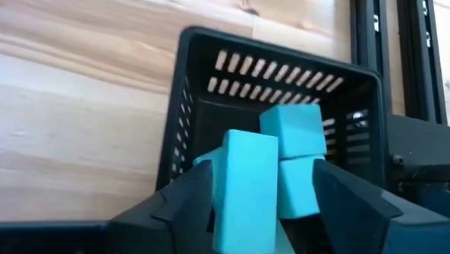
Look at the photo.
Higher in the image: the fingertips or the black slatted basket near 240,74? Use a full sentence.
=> In the image, the black slatted basket near 240,74 appears higher than the fingertips.
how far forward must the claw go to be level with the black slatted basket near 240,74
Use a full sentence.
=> The forward offset of the black slatted basket from the gripper's fingertips along the gripper's axis is 47mm.
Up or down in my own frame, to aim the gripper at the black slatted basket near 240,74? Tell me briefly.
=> It's up in the gripper's frame.
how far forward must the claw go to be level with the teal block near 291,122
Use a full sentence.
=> The forward offset of the teal block near 291,122 from the gripper's fingertips along the gripper's axis is 38mm.
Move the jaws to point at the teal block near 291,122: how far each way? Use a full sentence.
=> The end effector points straight at the teal block near 291,122 after shifting 17mm to the right and 9mm up.
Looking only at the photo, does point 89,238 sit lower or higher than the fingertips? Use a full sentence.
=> In the photo, point 89,238 appears lower than the fingertips.
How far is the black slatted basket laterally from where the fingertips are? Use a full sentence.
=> The lateral offset of the black slatted basket from the gripper fingertips is 12mm to the left.
